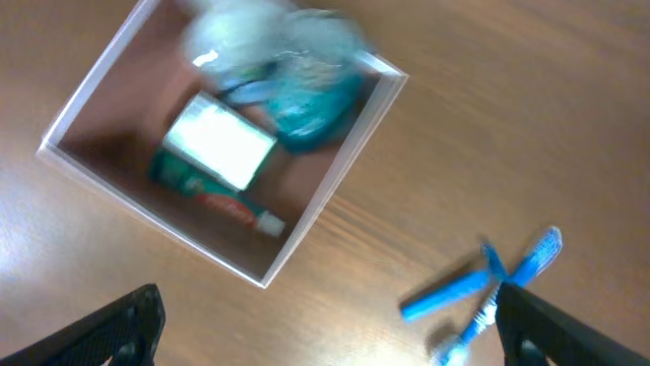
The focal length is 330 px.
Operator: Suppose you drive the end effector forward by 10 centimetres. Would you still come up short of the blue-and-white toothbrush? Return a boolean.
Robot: true
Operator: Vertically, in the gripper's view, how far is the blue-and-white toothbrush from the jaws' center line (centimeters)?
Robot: 22 down
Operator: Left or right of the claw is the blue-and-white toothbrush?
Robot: right
